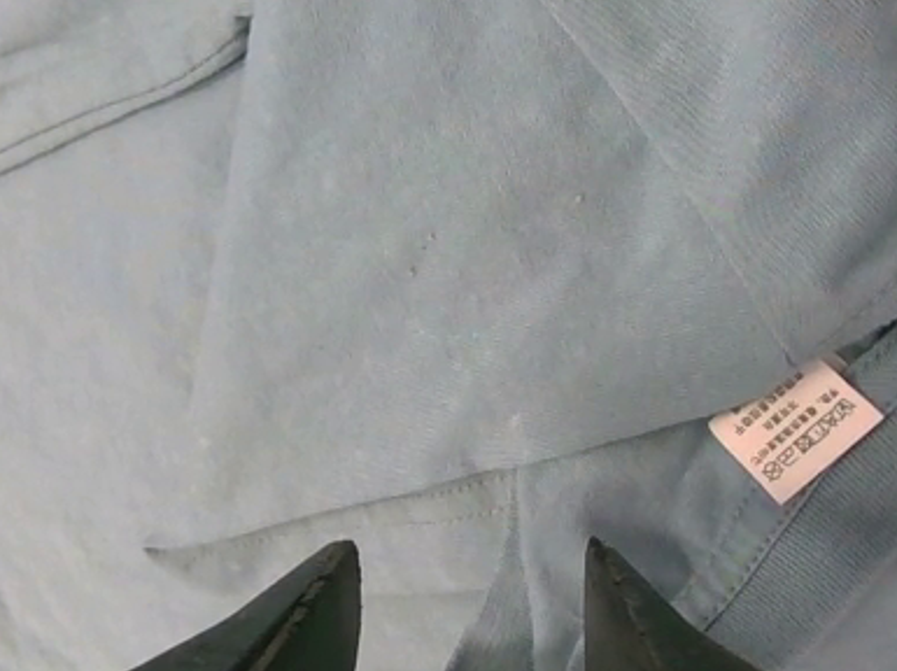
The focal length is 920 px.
* **the label at (804, 425) width across:** 0.6 inches.
* **object length the label at (804, 425):** 0.9 inches.
* **the cloth at (194, 243) vs the label at (804, 425) farther:** The cloth.
* **straight-line distance the label at (804, 425) to the cloth at (194, 243):** 6.1 inches.
